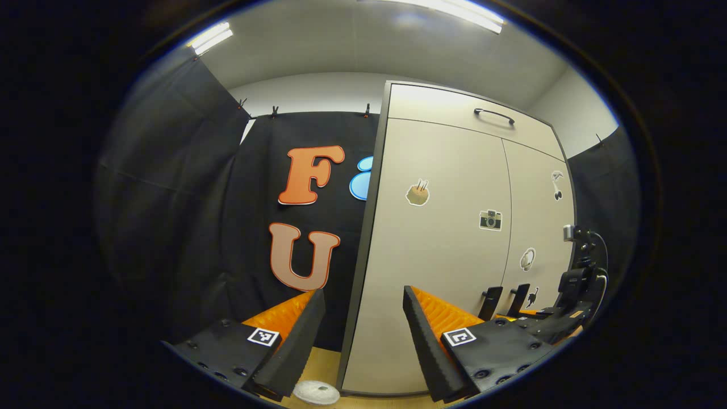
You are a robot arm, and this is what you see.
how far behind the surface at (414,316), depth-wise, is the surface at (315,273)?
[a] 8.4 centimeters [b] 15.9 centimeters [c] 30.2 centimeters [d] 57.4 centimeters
d
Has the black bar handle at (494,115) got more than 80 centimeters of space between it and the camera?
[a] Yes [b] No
b
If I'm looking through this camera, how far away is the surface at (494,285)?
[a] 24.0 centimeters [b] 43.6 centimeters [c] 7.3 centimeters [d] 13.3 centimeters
a
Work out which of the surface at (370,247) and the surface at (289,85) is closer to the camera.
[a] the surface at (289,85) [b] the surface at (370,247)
b
